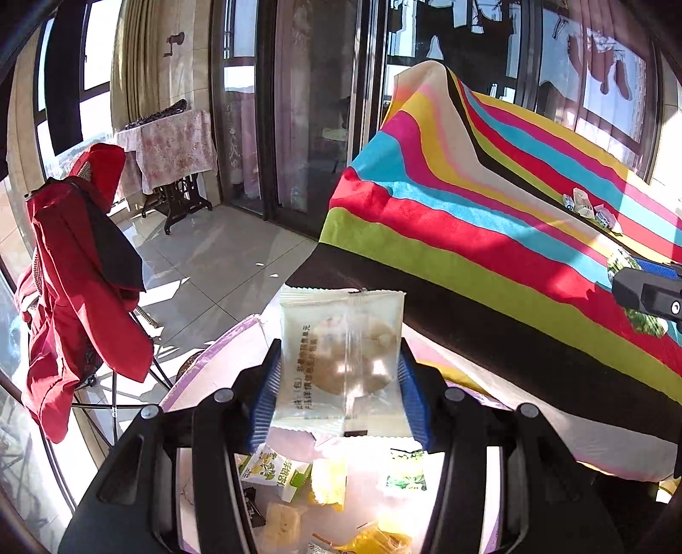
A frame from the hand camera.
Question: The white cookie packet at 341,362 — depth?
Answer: 103 millimetres

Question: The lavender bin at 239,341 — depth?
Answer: 270 millimetres

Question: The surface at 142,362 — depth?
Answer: 381 millimetres

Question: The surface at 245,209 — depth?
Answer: 1608 millimetres

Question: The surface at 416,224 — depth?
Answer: 207 millimetres

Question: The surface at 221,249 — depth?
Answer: 1311 millimetres

